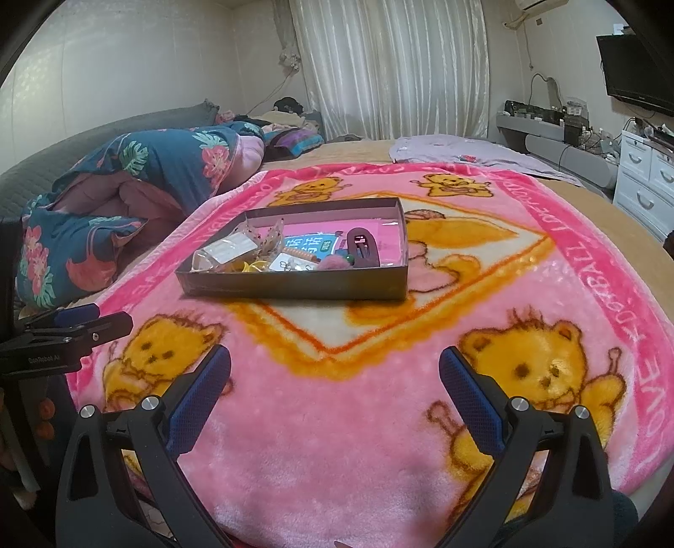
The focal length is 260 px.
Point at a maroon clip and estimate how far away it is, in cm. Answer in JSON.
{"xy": [361, 244], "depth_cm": 30.2}
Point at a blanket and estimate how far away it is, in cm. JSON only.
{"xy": [333, 434], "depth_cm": 15.4}
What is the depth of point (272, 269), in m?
0.297
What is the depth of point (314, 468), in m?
0.137
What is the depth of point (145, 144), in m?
0.464
